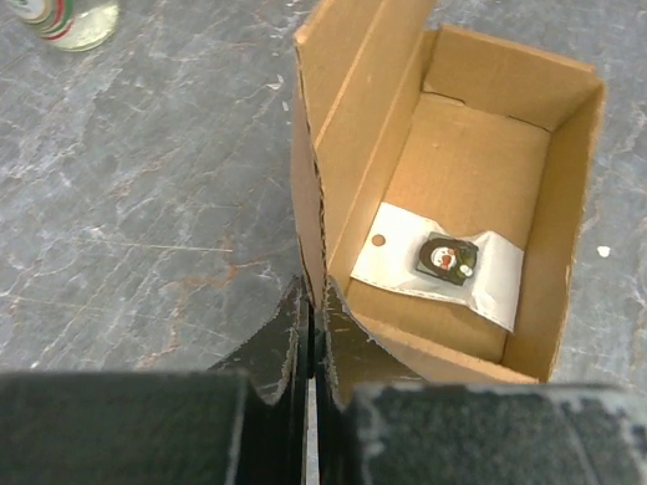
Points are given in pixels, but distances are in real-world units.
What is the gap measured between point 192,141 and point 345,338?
238mm

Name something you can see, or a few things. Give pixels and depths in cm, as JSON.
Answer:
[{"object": "small white sachet", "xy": [443, 264], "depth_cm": 25.8}, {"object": "plain brown corrugated cardboard box", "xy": [468, 144], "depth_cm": 30.0}]

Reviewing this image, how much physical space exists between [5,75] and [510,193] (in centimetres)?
33.3

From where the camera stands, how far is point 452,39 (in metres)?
0.273

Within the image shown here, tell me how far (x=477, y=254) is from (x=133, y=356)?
0.189 meters

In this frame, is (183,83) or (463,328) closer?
(463,328)

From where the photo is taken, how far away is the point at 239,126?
30.6cm

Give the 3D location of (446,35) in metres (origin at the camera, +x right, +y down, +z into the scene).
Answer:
(0.069, -0.117, 0.271)

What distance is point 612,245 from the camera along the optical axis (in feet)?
0.933

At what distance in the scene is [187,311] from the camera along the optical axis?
0.264 meters

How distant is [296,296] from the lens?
0.407 ft

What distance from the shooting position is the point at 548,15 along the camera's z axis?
34.6 cm

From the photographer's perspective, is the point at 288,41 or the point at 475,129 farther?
the point at 288,41

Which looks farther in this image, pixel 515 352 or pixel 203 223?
pixel 203 223

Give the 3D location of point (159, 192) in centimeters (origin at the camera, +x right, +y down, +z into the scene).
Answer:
(-9.8, -3.0, 28.9)

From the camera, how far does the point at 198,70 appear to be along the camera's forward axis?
32.0 centimetres

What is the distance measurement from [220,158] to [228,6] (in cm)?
12.4

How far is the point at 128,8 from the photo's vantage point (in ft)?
1.109
